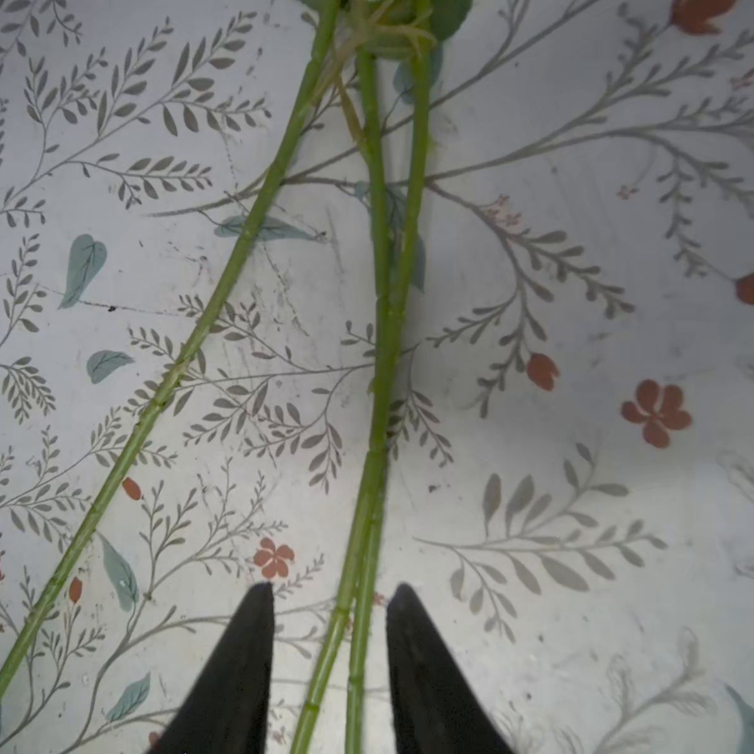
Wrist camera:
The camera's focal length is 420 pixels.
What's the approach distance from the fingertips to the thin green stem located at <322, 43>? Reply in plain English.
116 mm along the approach axis.
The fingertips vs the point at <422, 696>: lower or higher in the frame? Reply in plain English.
The fingertips are higher in the frame.
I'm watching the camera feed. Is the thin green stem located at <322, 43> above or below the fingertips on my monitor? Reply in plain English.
In the frame, the thin green stem located at <322, 43> is above the fingertips.
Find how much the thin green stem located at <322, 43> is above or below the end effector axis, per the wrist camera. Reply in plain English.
116 mm up in the wrist view.
